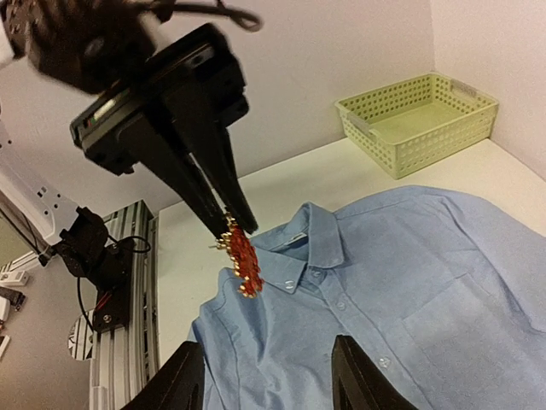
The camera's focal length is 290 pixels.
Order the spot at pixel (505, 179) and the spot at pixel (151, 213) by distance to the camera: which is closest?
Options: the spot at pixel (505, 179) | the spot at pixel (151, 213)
the spot at pixel (505, 179)
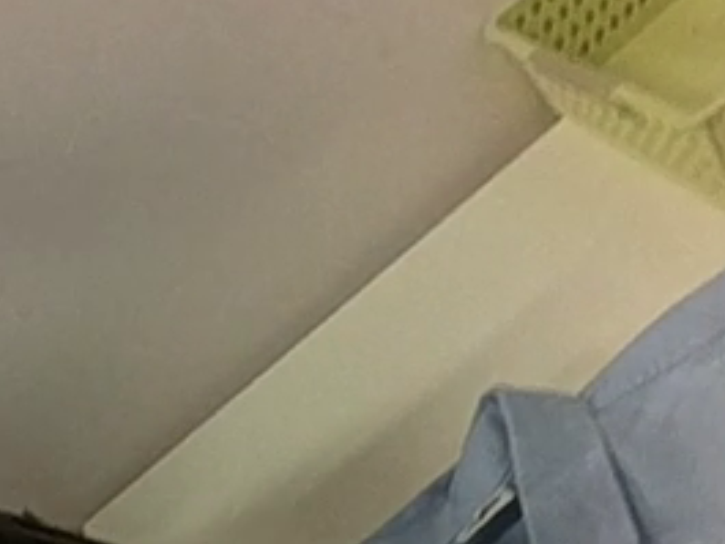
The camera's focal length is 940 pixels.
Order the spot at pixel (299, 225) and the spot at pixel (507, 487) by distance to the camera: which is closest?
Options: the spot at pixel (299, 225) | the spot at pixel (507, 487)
the spot at pixel (507, 487)
